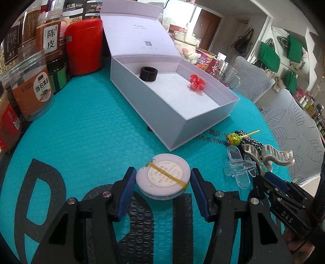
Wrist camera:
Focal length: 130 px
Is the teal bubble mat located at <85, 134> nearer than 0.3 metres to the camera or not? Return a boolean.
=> True
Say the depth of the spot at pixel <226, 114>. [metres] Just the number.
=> 0.255
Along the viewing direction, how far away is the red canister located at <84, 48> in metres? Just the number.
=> 0.195
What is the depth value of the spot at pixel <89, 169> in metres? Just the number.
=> 0.124
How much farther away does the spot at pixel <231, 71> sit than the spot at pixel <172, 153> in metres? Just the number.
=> 0.186
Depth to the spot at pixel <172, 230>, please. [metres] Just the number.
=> 0.105
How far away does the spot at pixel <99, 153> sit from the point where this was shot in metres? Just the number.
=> 0.141
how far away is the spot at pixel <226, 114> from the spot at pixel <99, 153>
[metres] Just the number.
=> 0.263
